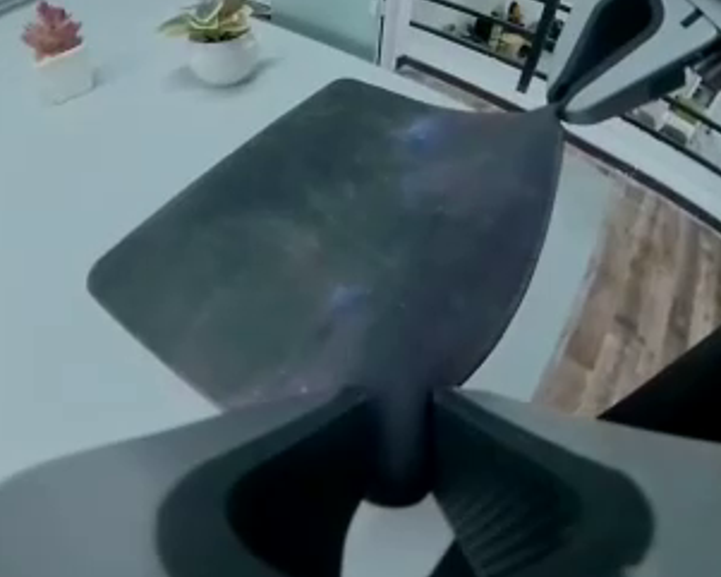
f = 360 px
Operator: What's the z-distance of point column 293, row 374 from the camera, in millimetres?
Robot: 162 millimetres
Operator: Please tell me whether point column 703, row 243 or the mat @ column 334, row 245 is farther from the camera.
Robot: Point column 703, row 243
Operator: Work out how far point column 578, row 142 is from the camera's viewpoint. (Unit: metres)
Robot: 1.425 metres
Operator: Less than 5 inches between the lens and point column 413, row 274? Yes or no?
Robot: No
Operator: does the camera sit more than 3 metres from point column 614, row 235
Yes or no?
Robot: No
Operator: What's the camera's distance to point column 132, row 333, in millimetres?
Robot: 163 millimetres
